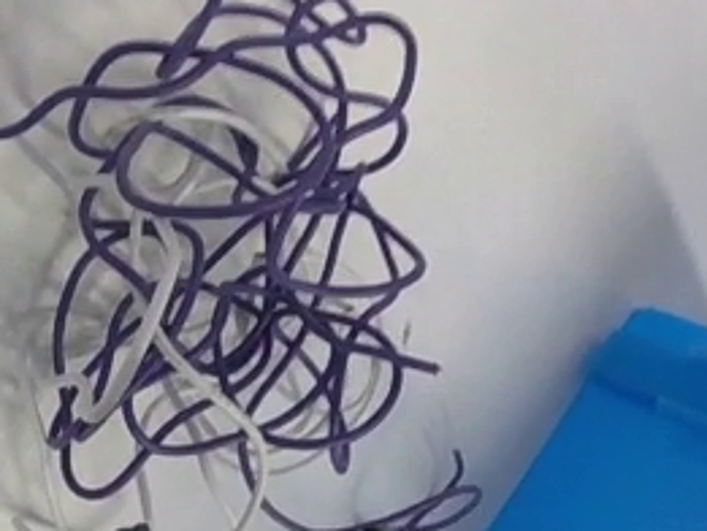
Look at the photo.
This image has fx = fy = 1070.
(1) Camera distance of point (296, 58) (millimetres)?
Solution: About 212 millimeters.
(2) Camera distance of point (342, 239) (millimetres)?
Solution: About 242 millimeters.
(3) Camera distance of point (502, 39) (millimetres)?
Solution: About 262 millimeters.
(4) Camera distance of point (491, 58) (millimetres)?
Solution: About 261 millimeters.
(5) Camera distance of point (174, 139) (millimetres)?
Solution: About 195 millimeters.
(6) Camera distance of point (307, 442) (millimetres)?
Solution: About 237 millimeters.
